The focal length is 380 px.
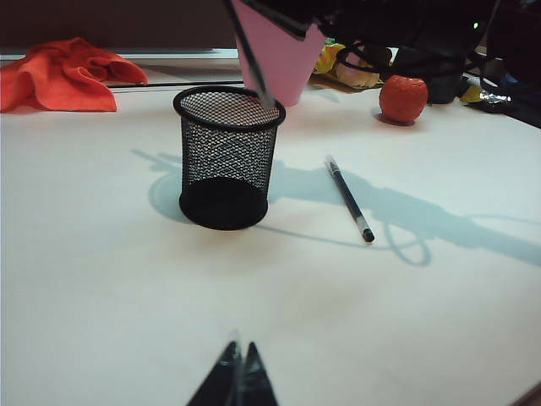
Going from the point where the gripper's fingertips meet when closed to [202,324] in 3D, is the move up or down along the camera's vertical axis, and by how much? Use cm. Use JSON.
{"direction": "down", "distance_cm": 4.1}

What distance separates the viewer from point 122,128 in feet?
1.510

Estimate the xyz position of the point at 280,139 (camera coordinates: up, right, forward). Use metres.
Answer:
(0.083, 0.003, 0.496)

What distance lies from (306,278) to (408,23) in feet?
0.667

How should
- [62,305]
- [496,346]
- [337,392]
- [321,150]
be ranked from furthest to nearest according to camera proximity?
1. [321,150]
2. [496,346]
3. [62,305]
4. [337,392]

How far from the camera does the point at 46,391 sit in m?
0.205

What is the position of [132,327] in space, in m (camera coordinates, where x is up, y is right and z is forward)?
(-0.078, -0.092, 0.244)

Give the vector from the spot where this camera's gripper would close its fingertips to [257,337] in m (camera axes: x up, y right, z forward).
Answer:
(-0.049, -0.004, 0.155)

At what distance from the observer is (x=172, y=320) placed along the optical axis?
252 millimetres

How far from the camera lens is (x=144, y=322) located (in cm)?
24.8

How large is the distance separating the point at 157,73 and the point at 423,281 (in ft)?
1.734

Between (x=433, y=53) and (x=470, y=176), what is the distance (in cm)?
24.2

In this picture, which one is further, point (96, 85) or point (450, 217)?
point (96, 85)

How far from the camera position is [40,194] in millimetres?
339

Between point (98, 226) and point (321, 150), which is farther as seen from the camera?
point (321, 150)

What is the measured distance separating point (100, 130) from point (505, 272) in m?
0.445

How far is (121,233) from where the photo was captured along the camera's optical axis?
31.2 cm

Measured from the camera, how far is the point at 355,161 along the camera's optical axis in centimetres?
47.7

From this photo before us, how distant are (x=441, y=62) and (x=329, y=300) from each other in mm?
206

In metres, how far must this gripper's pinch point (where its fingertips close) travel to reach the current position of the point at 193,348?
0.158

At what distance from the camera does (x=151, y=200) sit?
0.354m

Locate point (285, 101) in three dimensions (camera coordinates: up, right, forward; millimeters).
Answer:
(158, 12, 593)

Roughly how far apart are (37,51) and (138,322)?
1.661 feet

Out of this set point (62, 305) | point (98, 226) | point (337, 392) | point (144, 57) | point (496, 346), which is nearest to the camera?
point (337, 392)

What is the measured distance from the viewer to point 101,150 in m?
0.413

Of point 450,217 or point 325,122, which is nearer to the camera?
point 450,217

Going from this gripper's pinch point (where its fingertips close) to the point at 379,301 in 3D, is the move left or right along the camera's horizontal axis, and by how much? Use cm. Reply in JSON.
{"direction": "right", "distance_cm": 8.7}
